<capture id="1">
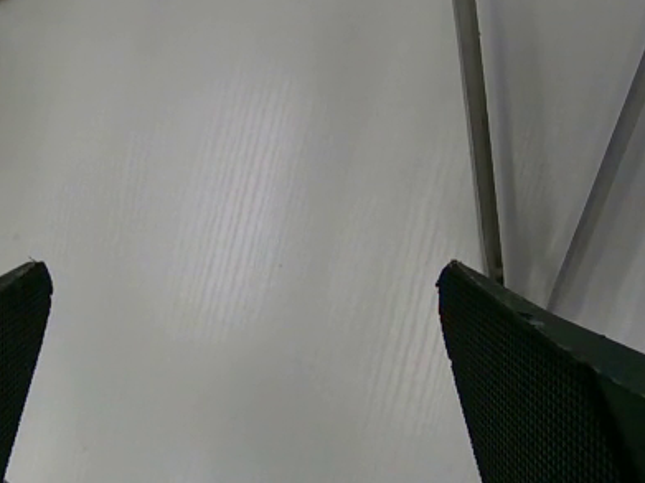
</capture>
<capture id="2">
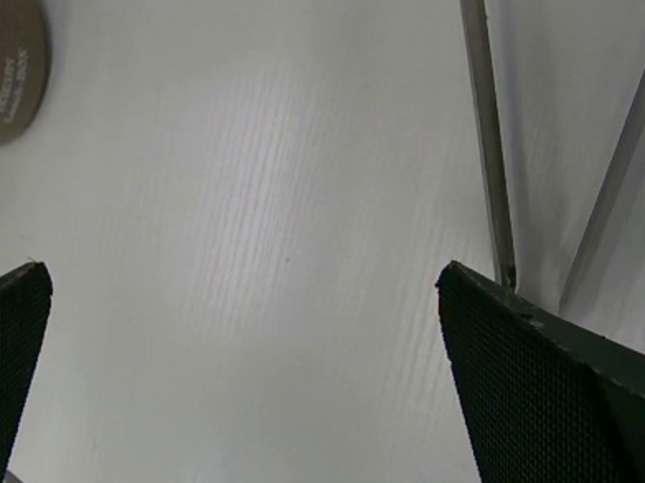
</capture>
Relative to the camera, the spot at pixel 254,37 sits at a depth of 28.6 cm.
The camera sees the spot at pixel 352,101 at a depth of 26.6 cm.
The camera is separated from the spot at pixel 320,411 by 29.1 cm.
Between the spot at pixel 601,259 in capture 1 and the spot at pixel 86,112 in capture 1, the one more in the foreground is the spot at pixel 601,259 in capture 1.
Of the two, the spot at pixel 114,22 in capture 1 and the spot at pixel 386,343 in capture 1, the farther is the spot at pixel 114,22 in capture 1.
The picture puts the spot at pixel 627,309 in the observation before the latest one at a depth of 23.1 cm.
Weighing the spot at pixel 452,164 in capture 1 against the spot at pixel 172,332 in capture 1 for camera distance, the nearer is the spot at pixel 452,164 in capture 1.
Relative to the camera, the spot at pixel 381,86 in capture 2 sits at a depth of 25.9 cm.
